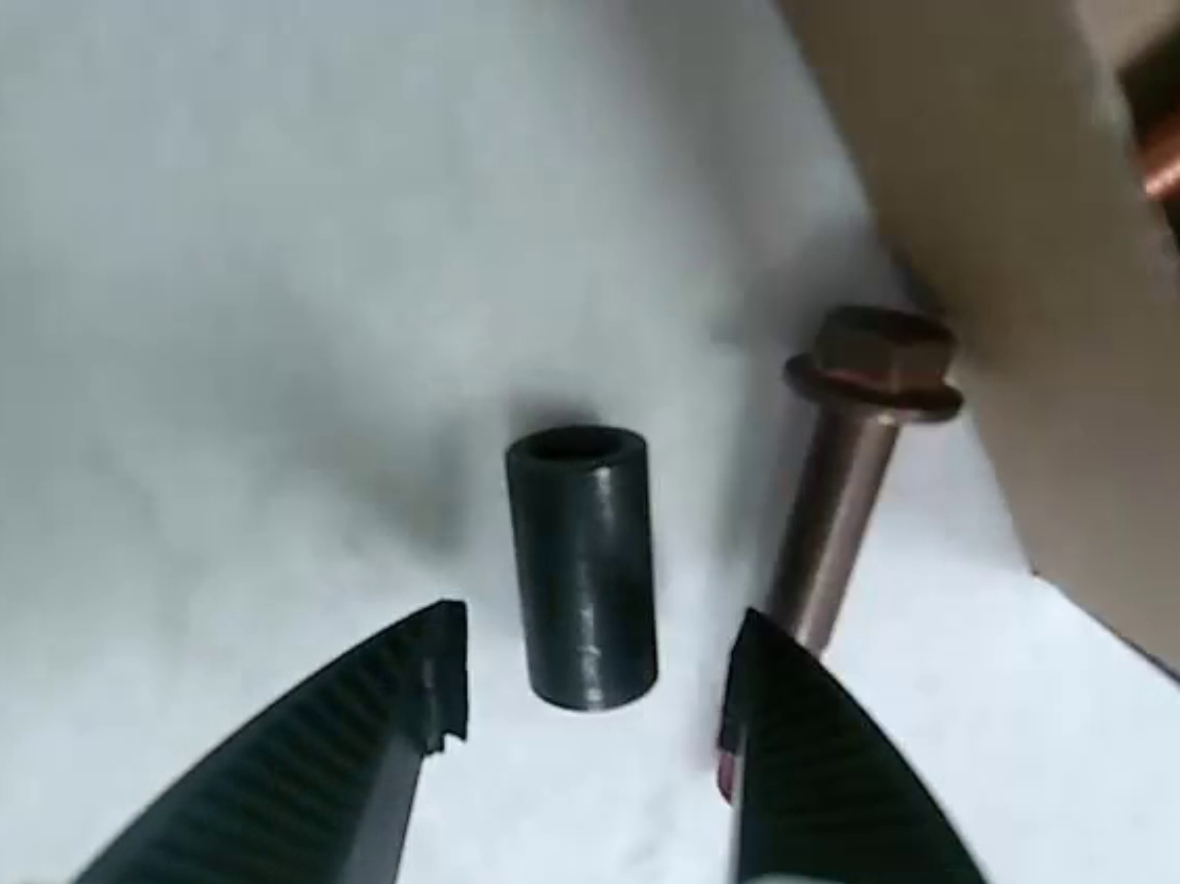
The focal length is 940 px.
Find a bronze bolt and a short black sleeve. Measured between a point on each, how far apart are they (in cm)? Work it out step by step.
Bronze bolt: pixel (843, 501), depth ≈ 12.3 cm
Short black sleeve: pixel (583, 562), depth ≈ 11.6 cm
Difference across the image ≈ 3.5 cm
Depth difference = 12.3 − 11.6 = 0.7 cm
Distance = √(difference across the image² + depth difference²) = √(3.5² + 0.7²) = 3.6 cm
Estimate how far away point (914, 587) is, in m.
0.139
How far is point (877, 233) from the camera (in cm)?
12.1
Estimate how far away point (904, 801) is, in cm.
9.4
